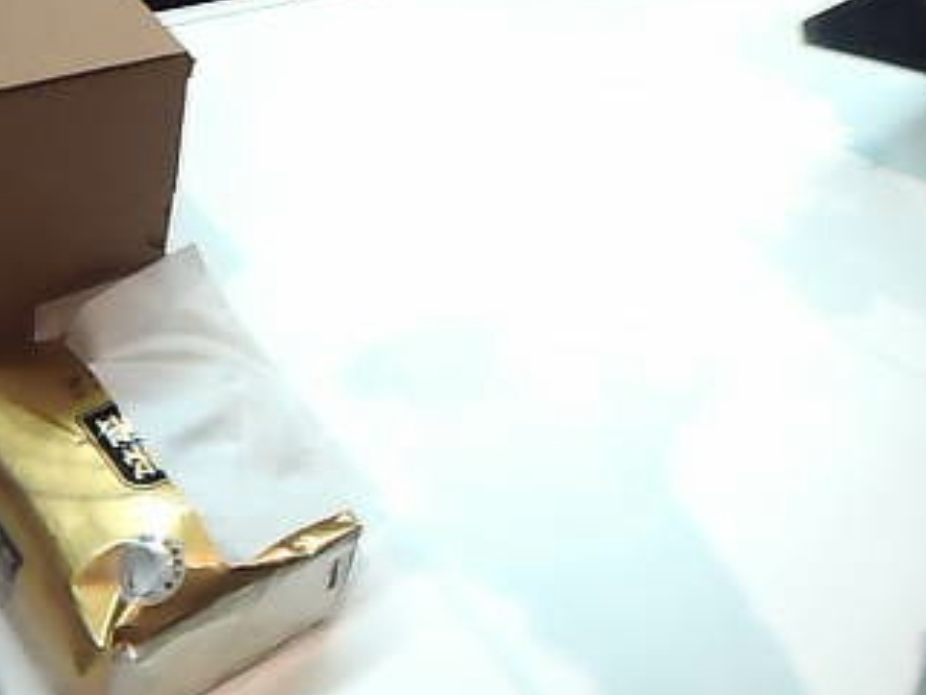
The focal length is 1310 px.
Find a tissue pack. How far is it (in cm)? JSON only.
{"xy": [122, 595], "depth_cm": 42.5}
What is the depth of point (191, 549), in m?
0.439
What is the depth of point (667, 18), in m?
0.991
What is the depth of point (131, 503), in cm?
44.5
